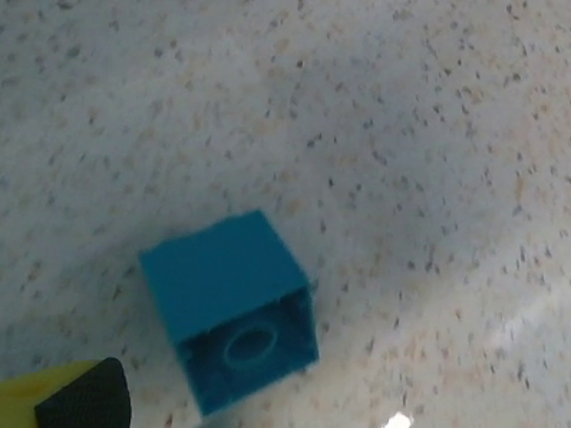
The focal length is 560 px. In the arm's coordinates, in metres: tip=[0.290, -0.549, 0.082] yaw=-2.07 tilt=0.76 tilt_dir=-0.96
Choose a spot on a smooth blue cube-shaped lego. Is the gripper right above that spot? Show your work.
Smooth blue cube-shaped lego: pixel (231, 310)
Where the gripper would land: (291, 361)
Gap right in the picture: about -0.018 m
Gap up in the picture: about 0.012 m
Picture right, in the arm's axes = (cos(yaw), sin(yaw)) = (cos(-2.07), sin(-2.07)) = (-0.479, -0.878)
Picture up, in the arm's axes = (-sin(yaw), cos(yaw)) = (0.878, -0.479)
Move = gap right * picture right + gap up * picture up = -0.018 * (-0.479, -0.878) + 0.012 * (0.878, -0.479) = (0.019, 0.010) m
Target = tip + move = (0.290, -0.549) + (0.019, 0.010) = (0.309, -0.539) m
Distance to move = sqrt(0.019^2 + 0.010^2) = 0.021 m
Lined up (within 0.02 m)? 0.021 >= 0.02, so no
